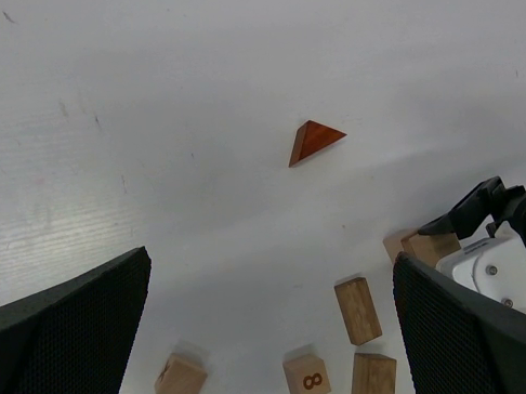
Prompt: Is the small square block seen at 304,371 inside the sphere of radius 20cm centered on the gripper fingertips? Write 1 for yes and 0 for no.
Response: 0

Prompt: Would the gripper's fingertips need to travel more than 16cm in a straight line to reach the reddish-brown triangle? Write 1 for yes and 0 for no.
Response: 1

